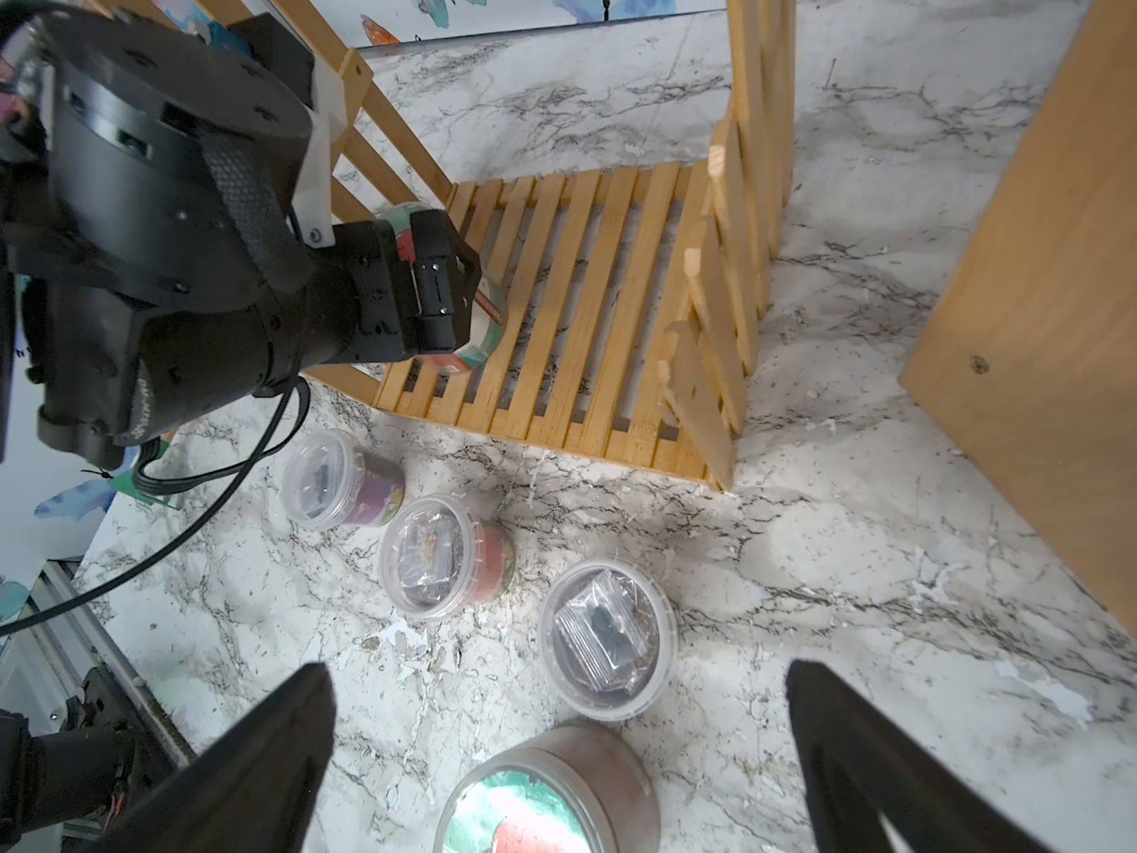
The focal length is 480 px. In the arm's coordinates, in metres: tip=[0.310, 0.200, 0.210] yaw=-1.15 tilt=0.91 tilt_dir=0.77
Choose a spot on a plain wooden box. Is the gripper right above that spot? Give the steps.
Plain wooden box: pixel (1081, 296)
Spot straight below the gripper: (680, 656)
Gap right in the picture ≈ 0.136 m
Gap up in the picture ≈ 0.096 m
Picture right, in the arm's axes = (cos(yaw), sin(yaw)) = (cos(-1.15), sin(-1.15)) = (0.408, -0.913)
Picture up, in the arm's axes = (-sin(yaw), cos(yaw)) = (0.913, 0.408)
Move = gap right · picture right + gap up · picture up = 0.136 · (0.408, -0.913) + 0.096 · (0.913, 0.408) = (0.143, -0.085) m
Target = tip + move = (0.310, 0.200) + (0.143, -0.085) = (0.453, 0.115) m
Length of the move = √(0.143² + (-0.085)²) = 0.166 m
Lined up (within 0.02 m)? 0.166 ≥ 0.02, so no
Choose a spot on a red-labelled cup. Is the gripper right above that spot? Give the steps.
Red-labelled cup: pixel (448, 552)
Spot straight below the gripper: (680, 656)
Gap right in the picture ≈ -0.132 m
Gap up in the picture ≈ 0.049 m
Picture right, in the arm's axes = (cos(yaw), sin(yaw)) = (cos(-1.15), sin(-1.15)) = (0.408, -0.913)
Picture up, in the arm's axes = (-sin(yaw), cos(yaw)) = (0.913, 0.408)
Move = gap right · picture right + gap up · picture up = -0.132 · (0.408, -0.913) + 0.049 · (0.913, 0.408) = (-0.009, 0.141) m
Target = tip + move = (0.310, 0.200) + (-0.009, 0.141) = (0.301, 0.341) m
Length of the move = √((-0.009)² + 0.141²) = 0.141 m
Lined up (within 0.02 m)? 0.141 ≥ 0.02, so no
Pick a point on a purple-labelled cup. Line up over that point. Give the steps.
Purple-labelled cup: pixel (343, 480)
Spot straight below the gripper: (680, 656)
Gap right in the picture ≈ -0.220 m
Gap up in the picture ≈ 0.098 m
Picture right, in the arm's axes = (cos(yaw), sin(yaw)) = (cos(-1.15), sin(-1.15)) = (0.408, -0.913)
Picture up, in the arm's axes = (-sin(yaw), cos(yaw)) = (0.913, 0.408)
Move = gap right · picture right + gap up · picture up = -0.220 · (0.408, -0.913) + 0.098 · (0.913, 0.408) = (0.000, 0.241) m
Target = tip + move = (0.310, 0.200) + (0.000, 0.241) = (0.310, 0.441) m
Length of the move = √(0.000² + 0.241²) = 0.241 m
Already lined up (within 0.02 m)? 0.241 ≥ 0.02, so no
